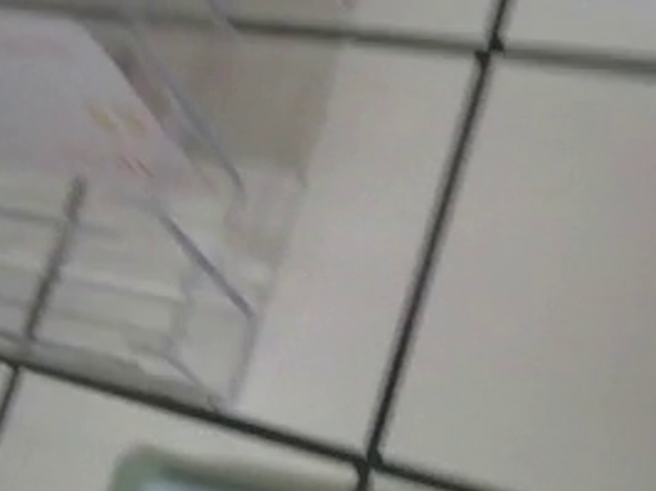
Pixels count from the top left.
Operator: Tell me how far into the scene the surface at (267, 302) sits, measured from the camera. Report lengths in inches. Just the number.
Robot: 9.1
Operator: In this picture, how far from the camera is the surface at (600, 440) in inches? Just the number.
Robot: 7.6
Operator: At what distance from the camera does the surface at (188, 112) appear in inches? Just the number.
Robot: 10.2
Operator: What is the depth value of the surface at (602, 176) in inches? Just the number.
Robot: 8.3
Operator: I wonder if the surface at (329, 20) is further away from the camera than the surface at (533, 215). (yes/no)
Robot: yes
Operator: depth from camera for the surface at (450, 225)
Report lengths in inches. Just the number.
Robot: 8.7
